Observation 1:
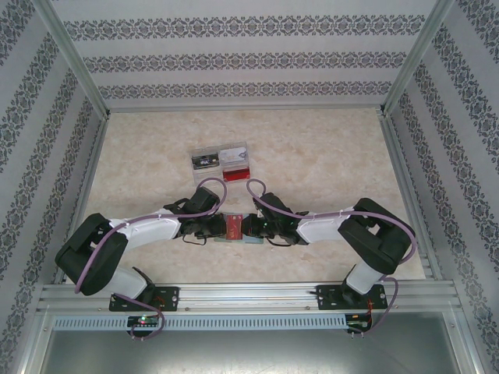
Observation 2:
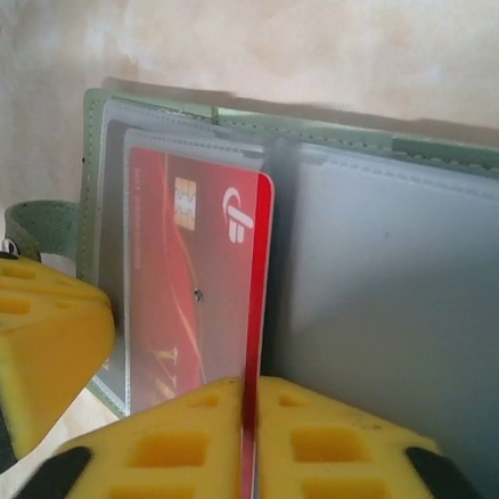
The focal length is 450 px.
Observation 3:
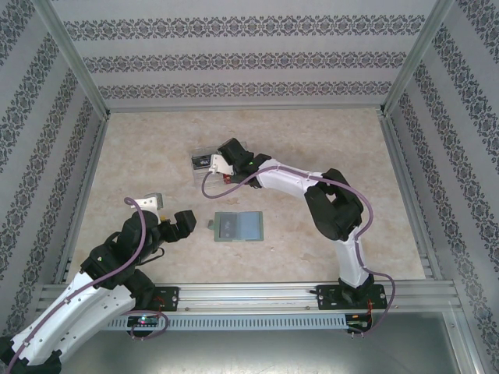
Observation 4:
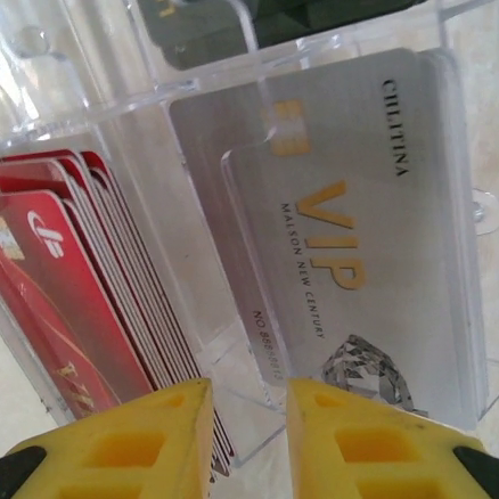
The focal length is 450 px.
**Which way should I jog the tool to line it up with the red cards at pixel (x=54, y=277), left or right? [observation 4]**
Relative to the end effector, the red cards at pixel (x=54, y=277) falls on the left.

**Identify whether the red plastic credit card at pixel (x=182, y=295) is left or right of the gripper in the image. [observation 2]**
The lateral correction needed for the red plastic credit card at pixel (x=182, y=295) is to the left.

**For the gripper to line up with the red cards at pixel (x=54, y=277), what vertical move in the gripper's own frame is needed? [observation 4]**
In the tool frame, the up-or-down offset from the tool line to the red cards at pixel (x=54, y=277) is 0.021 m up.

